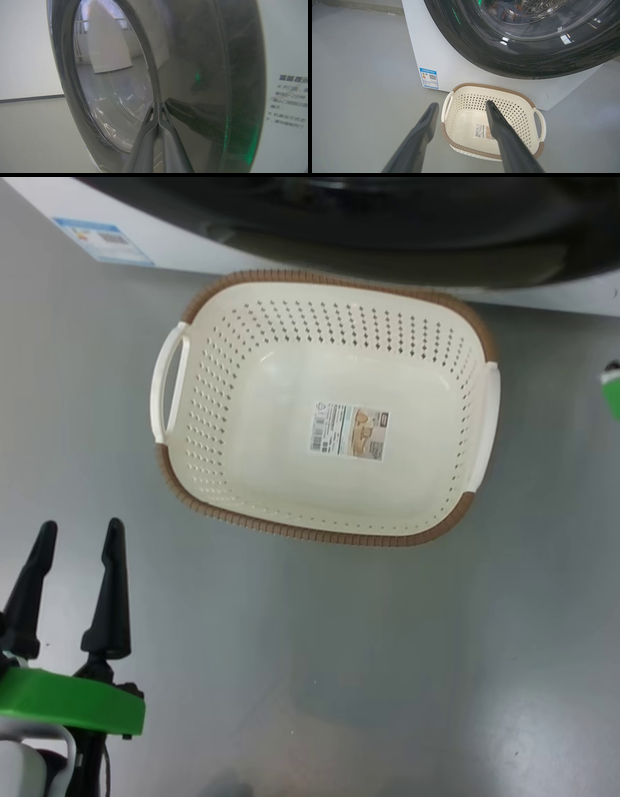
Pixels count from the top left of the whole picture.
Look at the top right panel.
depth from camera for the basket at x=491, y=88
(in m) 0.420
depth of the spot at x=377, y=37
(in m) 0.776
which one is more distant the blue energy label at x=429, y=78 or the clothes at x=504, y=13 blue energy label
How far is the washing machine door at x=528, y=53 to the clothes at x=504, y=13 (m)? 0.113
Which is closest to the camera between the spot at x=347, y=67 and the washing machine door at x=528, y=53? washing machine door at x=528, y=53
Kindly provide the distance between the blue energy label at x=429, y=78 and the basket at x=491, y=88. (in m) 0.253
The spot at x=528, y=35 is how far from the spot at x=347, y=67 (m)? 0.815
